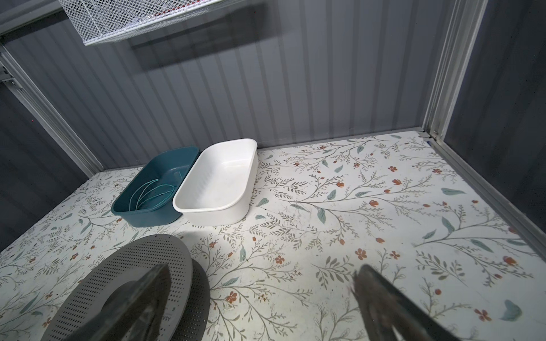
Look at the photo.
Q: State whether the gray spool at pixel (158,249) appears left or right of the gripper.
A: Left.
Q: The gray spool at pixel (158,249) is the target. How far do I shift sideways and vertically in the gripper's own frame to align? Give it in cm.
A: 16.9 cm left / 16.7 cm down.
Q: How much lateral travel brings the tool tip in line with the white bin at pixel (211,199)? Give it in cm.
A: 12.4 cm left.
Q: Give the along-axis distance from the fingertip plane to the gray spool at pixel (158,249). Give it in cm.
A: 16.3 cm.
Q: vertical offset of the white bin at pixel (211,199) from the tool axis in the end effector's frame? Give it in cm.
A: 19.6 cm down.
